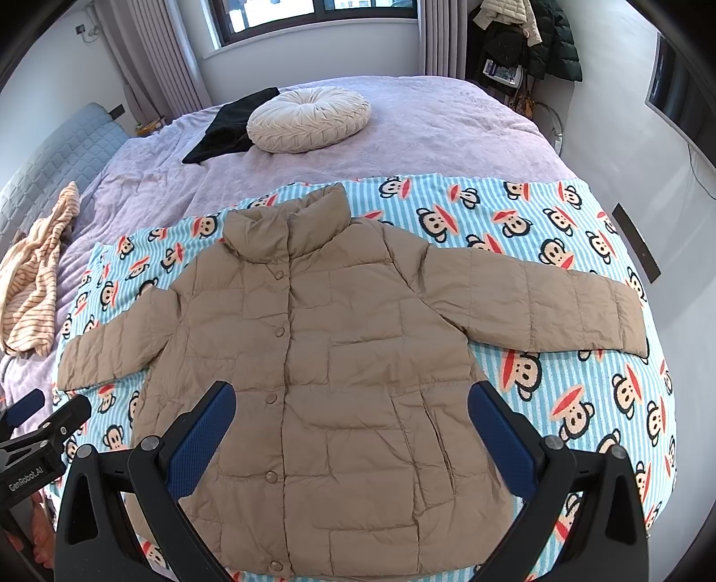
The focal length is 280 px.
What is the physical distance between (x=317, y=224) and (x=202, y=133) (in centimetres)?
100.7

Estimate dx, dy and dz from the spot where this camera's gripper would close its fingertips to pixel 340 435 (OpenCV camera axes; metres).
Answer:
(-0.013, 0.114, 0.166)

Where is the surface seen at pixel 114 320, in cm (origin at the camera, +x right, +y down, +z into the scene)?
(-54.4, 3.3, 45.8)

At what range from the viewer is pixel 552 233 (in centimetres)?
41.9

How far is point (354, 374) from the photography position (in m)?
0.341

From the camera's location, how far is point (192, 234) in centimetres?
54.8

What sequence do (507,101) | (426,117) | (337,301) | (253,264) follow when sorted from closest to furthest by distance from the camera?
(337,301), (253,264), (426,117), (507,101)

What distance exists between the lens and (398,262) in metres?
0.412

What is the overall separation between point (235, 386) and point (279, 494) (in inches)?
6.38

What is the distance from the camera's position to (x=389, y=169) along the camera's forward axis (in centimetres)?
57.1

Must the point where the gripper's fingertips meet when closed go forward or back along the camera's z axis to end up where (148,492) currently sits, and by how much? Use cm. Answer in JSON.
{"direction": "back", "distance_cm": 8.4}

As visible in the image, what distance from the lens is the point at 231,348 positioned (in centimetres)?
38.6

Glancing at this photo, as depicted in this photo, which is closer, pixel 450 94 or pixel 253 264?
pixel 253 264

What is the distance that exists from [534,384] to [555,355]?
60 millimetres

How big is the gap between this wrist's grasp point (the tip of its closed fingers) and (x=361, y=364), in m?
0.220

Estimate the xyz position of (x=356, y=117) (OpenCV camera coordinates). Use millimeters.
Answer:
(16, -514, 627)

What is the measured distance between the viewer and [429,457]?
10.73 inches

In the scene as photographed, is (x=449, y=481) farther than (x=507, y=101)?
No

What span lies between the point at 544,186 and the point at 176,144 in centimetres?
141.4

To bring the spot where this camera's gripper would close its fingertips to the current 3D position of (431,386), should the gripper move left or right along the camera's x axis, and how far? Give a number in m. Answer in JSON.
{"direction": "right", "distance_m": 0.098}

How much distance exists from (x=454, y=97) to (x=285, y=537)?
130.5 centimetres

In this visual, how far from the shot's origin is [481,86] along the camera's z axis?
4.289 feet

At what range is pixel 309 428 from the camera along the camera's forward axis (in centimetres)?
30.5

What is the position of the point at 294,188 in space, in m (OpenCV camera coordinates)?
(-0.124, -0.256, 0.555)

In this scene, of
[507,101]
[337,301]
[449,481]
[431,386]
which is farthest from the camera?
[507,101]

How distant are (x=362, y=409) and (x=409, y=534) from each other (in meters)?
0.169
